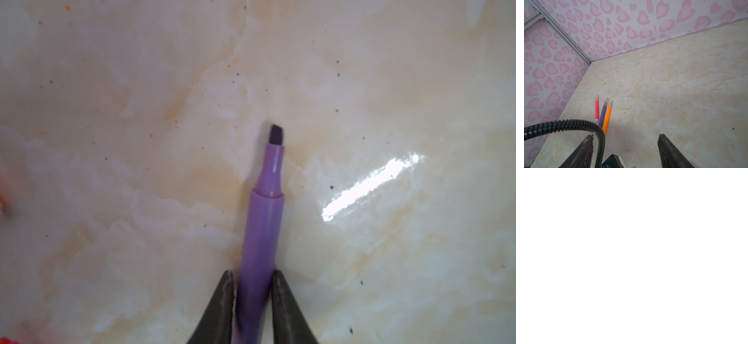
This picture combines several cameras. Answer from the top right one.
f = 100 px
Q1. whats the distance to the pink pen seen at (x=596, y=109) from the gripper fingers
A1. 37.3cm

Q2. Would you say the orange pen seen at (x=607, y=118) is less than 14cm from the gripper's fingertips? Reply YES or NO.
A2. NO

